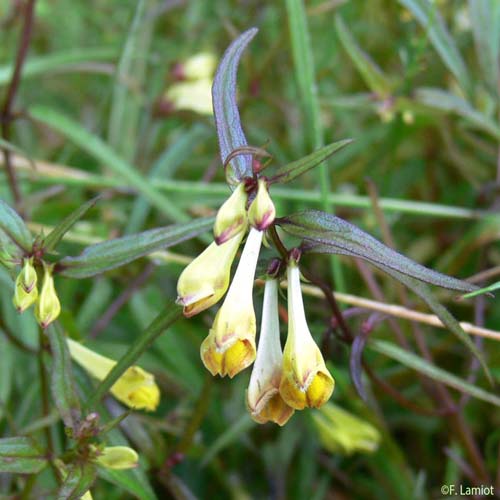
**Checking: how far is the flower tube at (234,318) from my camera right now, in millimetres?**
About 108 millimeters.

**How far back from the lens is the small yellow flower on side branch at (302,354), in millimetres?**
110 millimeters.

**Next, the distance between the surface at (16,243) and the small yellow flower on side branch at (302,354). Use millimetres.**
I get 33 millimeters.

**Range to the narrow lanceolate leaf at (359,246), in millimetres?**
Somewhere near 111 millimeters.

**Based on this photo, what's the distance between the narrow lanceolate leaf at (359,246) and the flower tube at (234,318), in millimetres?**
Close to 14 millimeters.

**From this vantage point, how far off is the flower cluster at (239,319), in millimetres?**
I'd say 108 millimeters.

